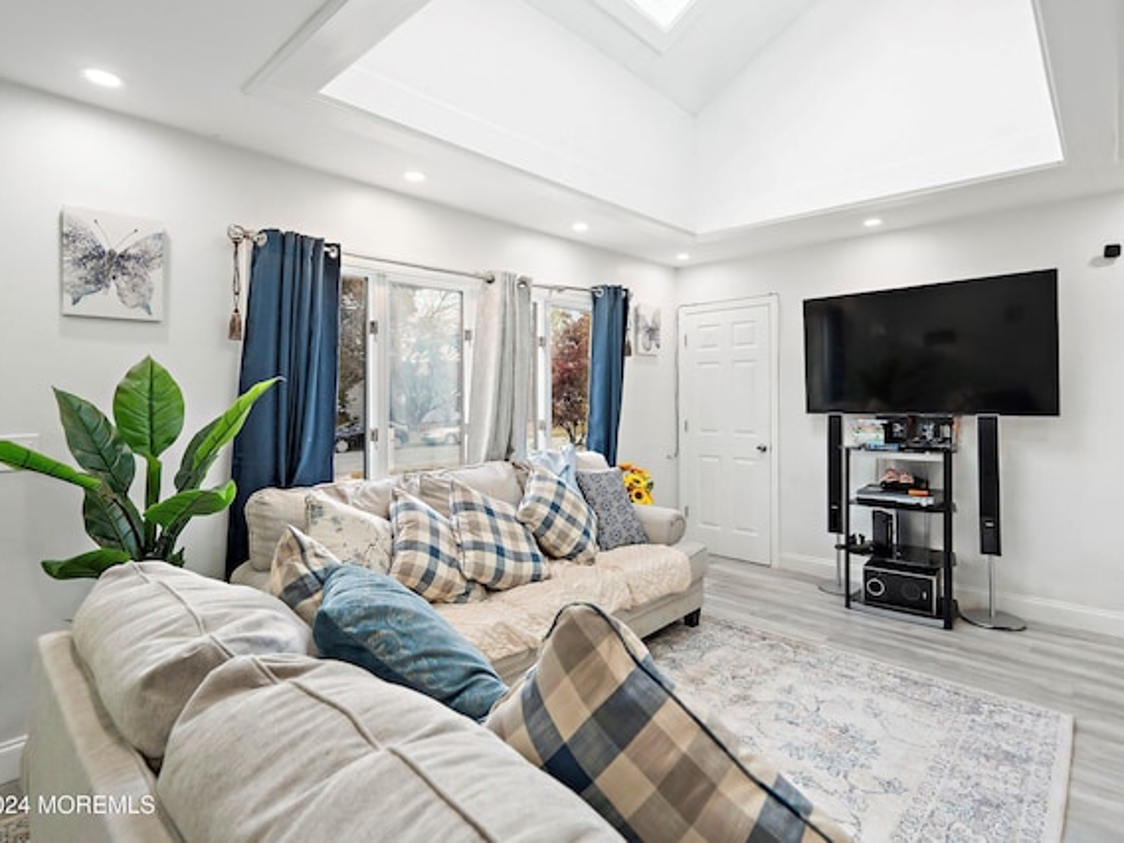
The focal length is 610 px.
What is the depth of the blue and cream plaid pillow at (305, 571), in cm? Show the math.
Edge pixels: (288, 527), (312, 627)
Physical size ≈ 22.0 cm
Apparent size = √((312 - 288)² + (627 - 527)²) = 103 px
Depth = focal length · physical size / apparent size = 610 · 22.0 / 103 = 130.3 cm
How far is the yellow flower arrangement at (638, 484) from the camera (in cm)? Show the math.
Edge pixels: (632, 463), (645, 505)
Physical size ≈ 30.1 cm
Apparent size = √((645 - 632)² + (505 - 463)²) = 44 px
Depth = focal length · physical size / apparent size = 610 · 30.1 / 44 = 417.3 cm
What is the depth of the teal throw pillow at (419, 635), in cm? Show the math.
Edge pixels: (316, 610), (507, 688)
Physical size ≈ 34.5 cm
Apparent size = √((507 - 316)² + (688 - 610)²) = 206 px
Depth = focal length · physical size / apparent size = 610 · 34.5 / 206 = 102.2 cm
